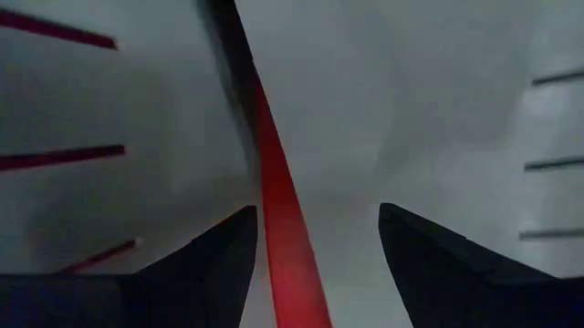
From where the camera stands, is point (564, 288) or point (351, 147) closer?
point (564, 288)

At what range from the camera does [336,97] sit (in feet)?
0.439

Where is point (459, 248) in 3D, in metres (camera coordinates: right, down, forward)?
(0.039, 0.019, 0.069)

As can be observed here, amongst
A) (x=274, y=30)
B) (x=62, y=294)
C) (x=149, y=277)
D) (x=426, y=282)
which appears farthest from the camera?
(x=274, y=30)

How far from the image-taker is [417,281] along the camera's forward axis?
7.9 cm

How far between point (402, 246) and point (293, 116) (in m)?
0.076

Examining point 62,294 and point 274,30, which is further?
point 274,30

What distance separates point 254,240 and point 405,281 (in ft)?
0.157

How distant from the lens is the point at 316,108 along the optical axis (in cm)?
13.6

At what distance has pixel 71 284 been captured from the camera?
34mm

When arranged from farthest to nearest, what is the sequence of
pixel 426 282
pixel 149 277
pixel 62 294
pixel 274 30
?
pixel 274 30
pixel 426 282
pixel 149 277
pixel 62 294

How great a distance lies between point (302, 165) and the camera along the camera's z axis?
0.143 meters

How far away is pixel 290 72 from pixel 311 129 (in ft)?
0.090

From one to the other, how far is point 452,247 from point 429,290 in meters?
0.014

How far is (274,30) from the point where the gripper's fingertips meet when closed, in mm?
82

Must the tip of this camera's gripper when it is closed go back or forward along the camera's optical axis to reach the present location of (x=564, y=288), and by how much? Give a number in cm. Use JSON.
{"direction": "back", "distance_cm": 6.8}

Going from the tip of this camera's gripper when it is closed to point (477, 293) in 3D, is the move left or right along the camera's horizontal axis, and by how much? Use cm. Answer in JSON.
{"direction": "right", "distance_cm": 2.6}

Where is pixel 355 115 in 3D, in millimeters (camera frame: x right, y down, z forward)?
(28, -23, 135)

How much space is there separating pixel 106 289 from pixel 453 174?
0.473 ft

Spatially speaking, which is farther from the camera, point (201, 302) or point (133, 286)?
point (201, 302)

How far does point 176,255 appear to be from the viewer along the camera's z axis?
66 mm

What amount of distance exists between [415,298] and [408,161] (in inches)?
2.88

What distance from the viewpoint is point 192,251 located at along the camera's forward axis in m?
0.067

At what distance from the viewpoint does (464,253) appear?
66 mm

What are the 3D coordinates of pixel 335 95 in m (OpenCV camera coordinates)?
(0.019, -0.032, 0.134)

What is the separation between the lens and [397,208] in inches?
3.85

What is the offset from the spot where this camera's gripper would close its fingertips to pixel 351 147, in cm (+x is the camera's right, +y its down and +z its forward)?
(1.7, -2.8, 3.0)
